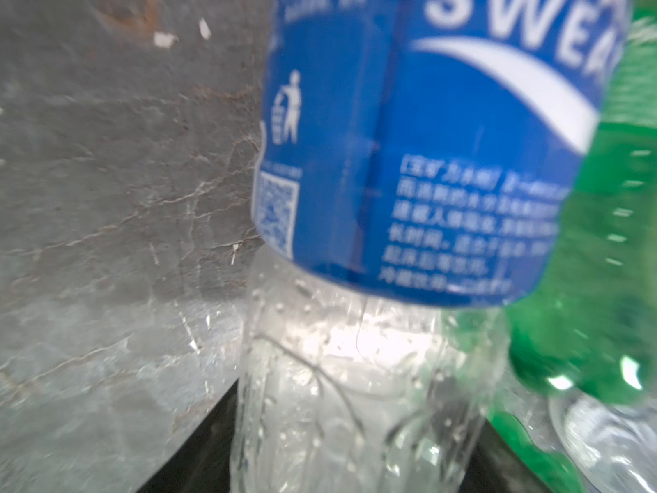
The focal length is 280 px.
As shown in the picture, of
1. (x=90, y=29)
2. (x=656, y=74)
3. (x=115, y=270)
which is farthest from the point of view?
(x=115, y=270)

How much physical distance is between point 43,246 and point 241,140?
82mm

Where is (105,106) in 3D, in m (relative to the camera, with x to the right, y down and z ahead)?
(-0.078, -0.046, 0.100)

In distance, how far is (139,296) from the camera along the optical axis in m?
0.119

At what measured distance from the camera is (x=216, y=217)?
0.115 metres

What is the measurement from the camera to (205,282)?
121 millimetres

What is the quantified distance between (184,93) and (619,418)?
227 millimetres

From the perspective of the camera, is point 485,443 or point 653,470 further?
point 653,470

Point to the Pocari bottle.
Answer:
(421, 170)

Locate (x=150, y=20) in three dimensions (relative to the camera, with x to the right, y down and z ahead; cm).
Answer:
(-6.1, -7.2, 9.5)

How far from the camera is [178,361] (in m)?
0.129

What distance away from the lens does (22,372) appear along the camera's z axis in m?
0.121

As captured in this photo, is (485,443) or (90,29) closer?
(485,443)

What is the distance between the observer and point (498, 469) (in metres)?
0.061

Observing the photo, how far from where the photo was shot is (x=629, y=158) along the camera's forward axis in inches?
2.61

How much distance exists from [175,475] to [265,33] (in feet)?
0.412

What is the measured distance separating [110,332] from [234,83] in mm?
107

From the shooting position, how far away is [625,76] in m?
0.064
